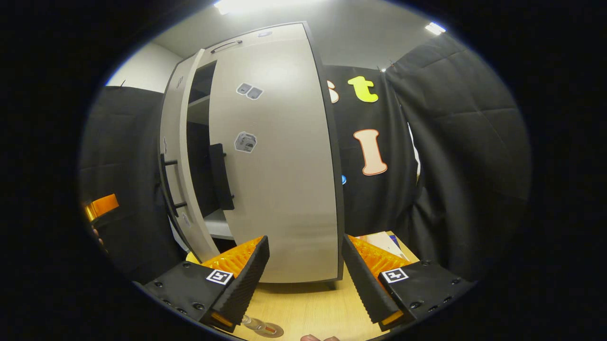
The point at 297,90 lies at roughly 27 centimeters from the camera.
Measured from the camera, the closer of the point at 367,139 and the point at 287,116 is the point at 287,116.
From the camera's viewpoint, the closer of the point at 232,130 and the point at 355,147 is the point at 232,130.
